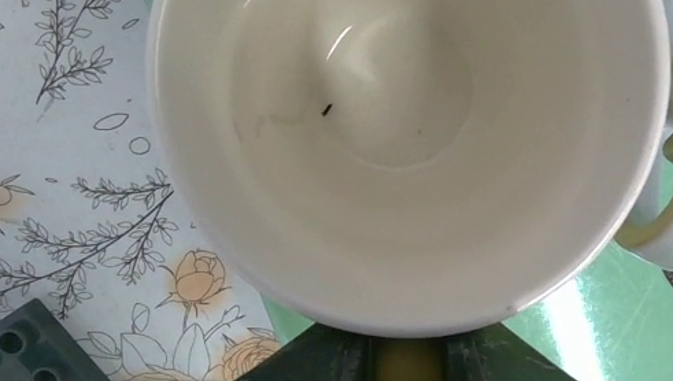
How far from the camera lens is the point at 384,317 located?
0.310 feet

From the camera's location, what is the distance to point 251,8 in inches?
4.25

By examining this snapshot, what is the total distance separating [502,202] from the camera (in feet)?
0.35

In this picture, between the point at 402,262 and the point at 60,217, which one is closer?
the point at 402,262

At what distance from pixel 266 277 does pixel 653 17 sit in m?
0.07

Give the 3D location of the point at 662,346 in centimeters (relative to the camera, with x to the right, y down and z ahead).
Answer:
(12.0, 5.7, 20.0)

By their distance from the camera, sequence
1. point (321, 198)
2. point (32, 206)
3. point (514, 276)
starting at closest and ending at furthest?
point (514, 276) → point (321, 198) → point (32, 206)

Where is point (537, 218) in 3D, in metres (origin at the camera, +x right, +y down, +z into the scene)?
(0.035, 0.005, 0.098)

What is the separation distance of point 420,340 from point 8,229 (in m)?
0.16

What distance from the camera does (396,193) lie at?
12.1cm

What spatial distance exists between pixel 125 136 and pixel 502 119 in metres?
0.13

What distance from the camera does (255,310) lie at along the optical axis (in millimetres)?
209

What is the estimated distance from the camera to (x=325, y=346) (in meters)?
0.09

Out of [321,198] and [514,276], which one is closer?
[514,276]

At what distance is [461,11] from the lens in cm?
11.9

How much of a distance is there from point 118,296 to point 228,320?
3.7 centimetres

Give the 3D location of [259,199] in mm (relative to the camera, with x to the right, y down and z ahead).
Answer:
(-13, 2, 105)

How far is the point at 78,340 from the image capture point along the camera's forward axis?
0.703ft

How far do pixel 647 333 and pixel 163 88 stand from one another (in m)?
0.19

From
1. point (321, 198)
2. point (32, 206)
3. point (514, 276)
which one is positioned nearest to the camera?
point (514, 276)

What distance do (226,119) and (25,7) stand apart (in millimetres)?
126

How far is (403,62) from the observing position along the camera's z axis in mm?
128
